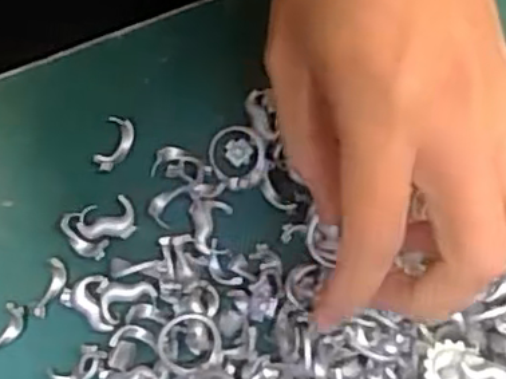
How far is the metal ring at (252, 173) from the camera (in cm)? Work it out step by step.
Endpoints: (236, 125), (236, 190)
True span ~ 2.3 cm
Apparent span = 190 - 125 = 65 px
Focal length ~ 810 px
Depth = focal length * true span / apparent span = 810 * 2.3 / 65 = 28.7 cm
